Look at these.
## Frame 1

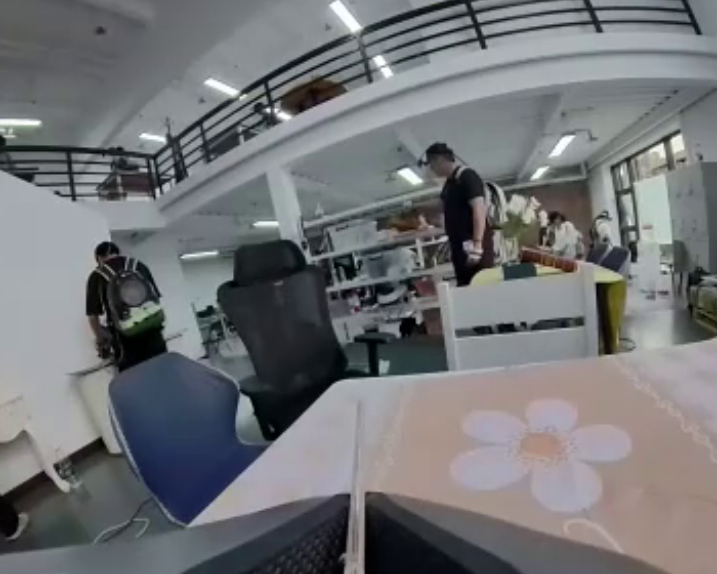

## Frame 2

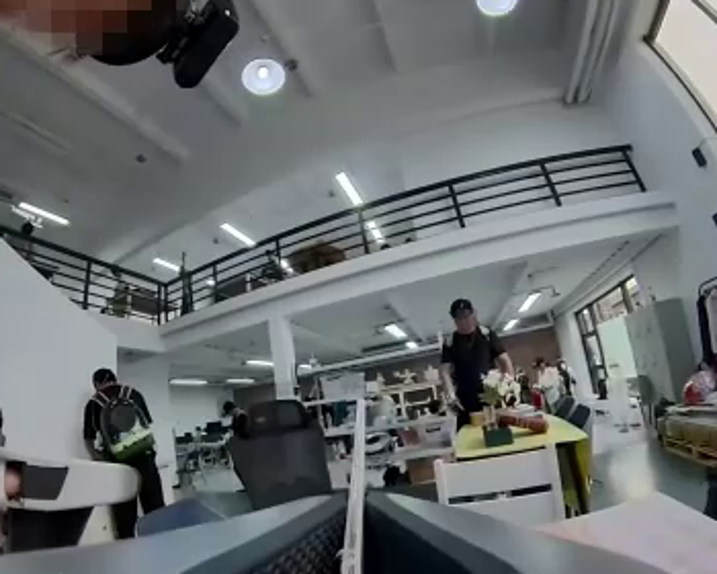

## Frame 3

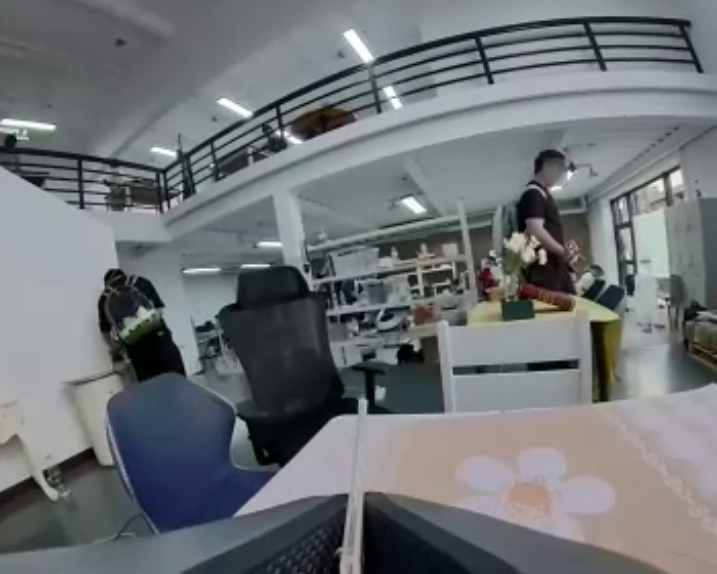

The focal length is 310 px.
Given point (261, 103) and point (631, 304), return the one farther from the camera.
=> It would be point (261, 103).
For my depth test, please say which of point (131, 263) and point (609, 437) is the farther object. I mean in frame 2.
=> Point (131, 263), by depth.
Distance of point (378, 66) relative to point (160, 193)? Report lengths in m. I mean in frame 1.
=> 3.96 m or so.
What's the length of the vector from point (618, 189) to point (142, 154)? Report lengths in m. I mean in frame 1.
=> ~8.42 m
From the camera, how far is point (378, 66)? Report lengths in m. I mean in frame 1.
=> I'd say 3.37 m.
